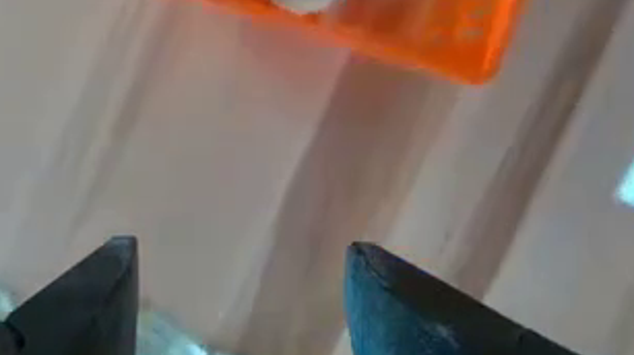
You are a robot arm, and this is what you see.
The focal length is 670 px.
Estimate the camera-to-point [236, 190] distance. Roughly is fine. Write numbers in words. ten inches
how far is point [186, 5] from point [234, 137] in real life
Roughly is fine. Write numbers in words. two inches
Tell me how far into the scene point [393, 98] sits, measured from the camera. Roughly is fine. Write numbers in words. ten inches
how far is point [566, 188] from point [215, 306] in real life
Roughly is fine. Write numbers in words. six inches
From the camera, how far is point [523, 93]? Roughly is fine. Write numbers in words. eleven inches
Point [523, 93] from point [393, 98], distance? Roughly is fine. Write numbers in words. two inches
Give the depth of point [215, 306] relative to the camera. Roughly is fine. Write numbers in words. ten inches
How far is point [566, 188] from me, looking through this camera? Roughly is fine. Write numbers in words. eleven inches
